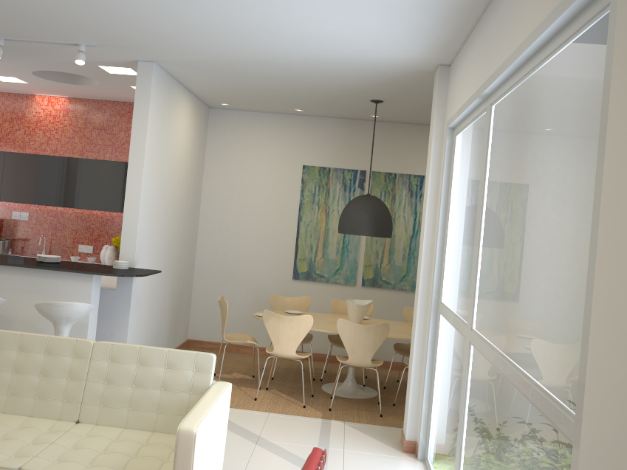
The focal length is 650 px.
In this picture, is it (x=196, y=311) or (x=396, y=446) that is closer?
(x=396, y=446)

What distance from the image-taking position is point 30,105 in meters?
8.76

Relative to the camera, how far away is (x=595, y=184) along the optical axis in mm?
1929

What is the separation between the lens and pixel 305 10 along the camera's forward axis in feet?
14.0

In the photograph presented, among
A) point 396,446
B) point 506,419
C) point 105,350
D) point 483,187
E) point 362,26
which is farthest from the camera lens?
point 396,446

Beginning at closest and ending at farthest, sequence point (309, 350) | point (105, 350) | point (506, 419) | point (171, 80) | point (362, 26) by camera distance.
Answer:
point (506, 419) → point (105, 350) → point (362, 26) → point (171, 80) → point (309, 350)

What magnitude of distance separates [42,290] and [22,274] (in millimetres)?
224

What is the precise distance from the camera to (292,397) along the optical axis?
22.2 feet

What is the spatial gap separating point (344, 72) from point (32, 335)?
348 centimetres

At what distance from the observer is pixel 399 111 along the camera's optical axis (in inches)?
304

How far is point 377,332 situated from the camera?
20.9 feet

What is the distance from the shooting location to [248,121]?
860 centimetres

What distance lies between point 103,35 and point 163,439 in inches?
132

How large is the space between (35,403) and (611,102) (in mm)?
3658

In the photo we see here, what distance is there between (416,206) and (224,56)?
3678mm

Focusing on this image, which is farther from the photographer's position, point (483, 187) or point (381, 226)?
point (381, 226)

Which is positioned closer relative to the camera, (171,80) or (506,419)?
(506,419)

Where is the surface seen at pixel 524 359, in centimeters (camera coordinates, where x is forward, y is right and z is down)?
(275, 87, 51)

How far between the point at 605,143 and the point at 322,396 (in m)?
5.44

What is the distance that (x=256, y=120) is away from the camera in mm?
8593

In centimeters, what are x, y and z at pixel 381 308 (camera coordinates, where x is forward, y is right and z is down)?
(854, 88, 94)

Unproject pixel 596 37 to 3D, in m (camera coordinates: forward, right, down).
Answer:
(2.20, 0.95, -0.67)

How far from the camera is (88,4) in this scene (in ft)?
14.8
